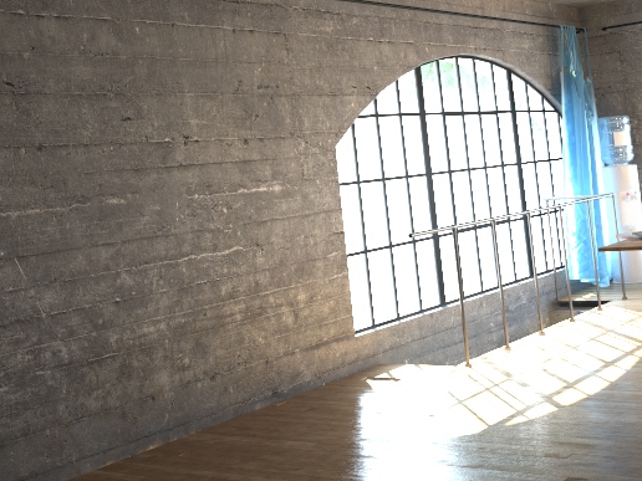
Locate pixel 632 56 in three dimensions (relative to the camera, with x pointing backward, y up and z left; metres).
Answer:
(-10.06, 1.67, -2.80)

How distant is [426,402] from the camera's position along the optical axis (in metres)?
5.84

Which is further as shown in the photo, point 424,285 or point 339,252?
point 424,285

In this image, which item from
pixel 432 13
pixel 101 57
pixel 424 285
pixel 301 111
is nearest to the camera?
pixel 101 57

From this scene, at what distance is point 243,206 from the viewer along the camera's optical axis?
5.98m

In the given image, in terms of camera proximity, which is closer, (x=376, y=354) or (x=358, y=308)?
(x=376, y=354)

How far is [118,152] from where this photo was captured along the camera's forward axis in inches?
205

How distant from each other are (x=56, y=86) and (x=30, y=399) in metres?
1.39

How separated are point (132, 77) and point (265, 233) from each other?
1286 mm

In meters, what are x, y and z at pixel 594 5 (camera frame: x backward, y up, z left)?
(-10.19, 2.17, -2.51)

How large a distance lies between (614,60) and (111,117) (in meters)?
6.29

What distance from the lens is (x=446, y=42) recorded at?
26.4 ft

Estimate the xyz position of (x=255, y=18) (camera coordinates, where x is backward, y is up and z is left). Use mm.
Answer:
(-6150, 1264, 368)

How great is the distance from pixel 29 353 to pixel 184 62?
5.81 feet

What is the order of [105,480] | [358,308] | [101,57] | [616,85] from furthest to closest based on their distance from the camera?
[358,308] → [616,85] → [101,57] → [105,480]

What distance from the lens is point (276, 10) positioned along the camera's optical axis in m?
6.32

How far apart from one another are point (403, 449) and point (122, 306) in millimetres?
1436

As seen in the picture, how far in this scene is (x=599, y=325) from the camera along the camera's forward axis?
7840 mm

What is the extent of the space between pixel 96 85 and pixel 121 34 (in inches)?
12.8

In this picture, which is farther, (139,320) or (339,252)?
(339,252)

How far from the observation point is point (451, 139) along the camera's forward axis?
3558cm

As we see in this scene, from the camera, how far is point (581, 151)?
9.47 m

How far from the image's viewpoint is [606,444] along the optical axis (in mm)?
4755
